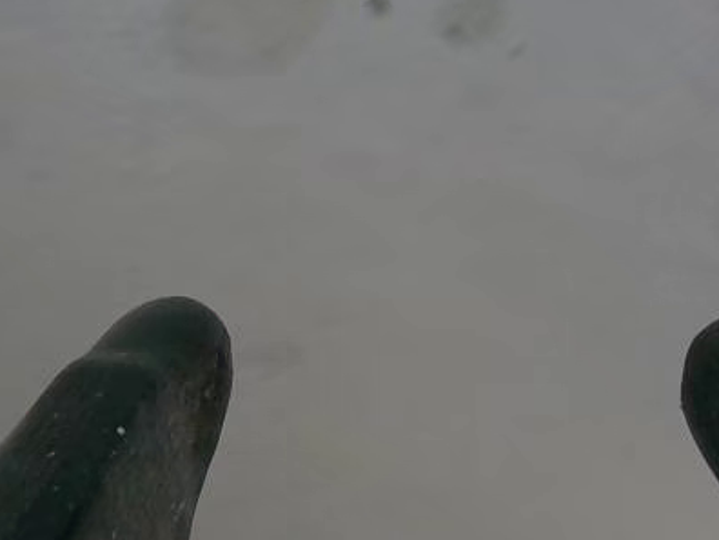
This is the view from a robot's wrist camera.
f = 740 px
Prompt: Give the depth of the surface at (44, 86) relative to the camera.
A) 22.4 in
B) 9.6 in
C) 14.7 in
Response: C

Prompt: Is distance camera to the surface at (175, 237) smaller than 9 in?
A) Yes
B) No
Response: B

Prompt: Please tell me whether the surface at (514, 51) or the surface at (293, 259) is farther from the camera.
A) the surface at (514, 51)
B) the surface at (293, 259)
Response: B

